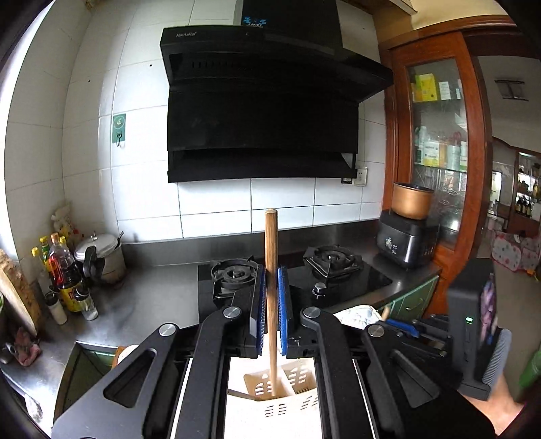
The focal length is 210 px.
**how far away is the wooden chopstick @ x=271, y=270 from the camera in this shot
Use inches. Round it.**
5 in.

**In terms of distance to the camera, which is greater: the surface at x=207, y=241 or the surface at x=113, y=296?**
The surface at x=207, y=241.

**Figure out whether the surface at x=243, y=191 or the surface at x=363, y=333 is nearer the camera.**
The surface at x=363, y=333.

**Identify whichever of the surface at x=444, y=248 and the surface at x=309, y=75 lies farther from the camera.**
The surface at x=444, y=248.

**The surface at x=197, y=83 is how far from the wooden chopstick @ x=271, y=270 (inches)? Round it.**
33 in.

**What distance separates the surface at x=197, y=83 from the camera (inches)? Round it.**
26 in.

